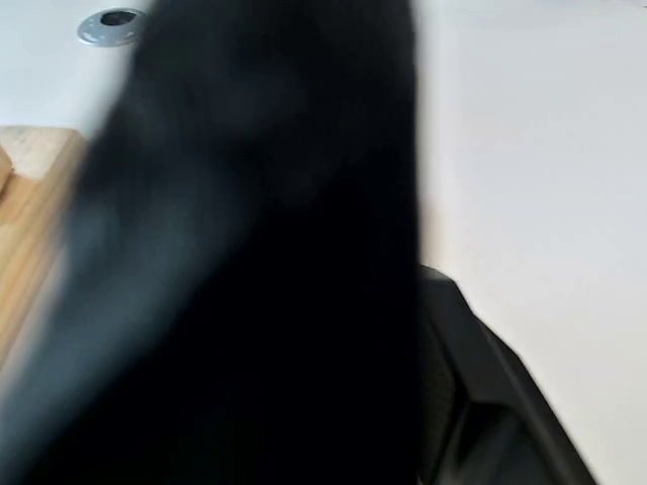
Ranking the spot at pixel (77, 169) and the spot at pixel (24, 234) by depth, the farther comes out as the spot at pixel (77, 169).
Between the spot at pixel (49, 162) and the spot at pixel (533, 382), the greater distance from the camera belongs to the spot at pixel (49, 162).
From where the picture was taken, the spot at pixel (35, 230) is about 146 millimetres away.
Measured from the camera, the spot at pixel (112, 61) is 237 millimetres away.
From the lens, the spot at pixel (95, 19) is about 260 millimetres away.
